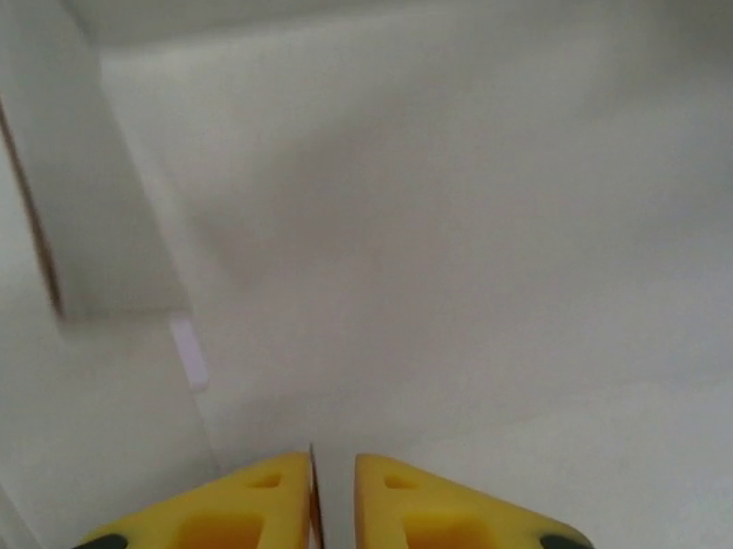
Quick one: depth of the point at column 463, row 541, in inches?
Close to 2.8 inches.
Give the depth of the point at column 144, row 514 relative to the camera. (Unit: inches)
2.6 inches from the camera.
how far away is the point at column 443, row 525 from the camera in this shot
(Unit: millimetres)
71 millimetres, roughly.
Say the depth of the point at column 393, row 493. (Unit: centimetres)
It's 7.5 centimetres away.
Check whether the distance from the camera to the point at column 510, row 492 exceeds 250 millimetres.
No.
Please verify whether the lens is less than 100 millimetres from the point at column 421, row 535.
Yes.
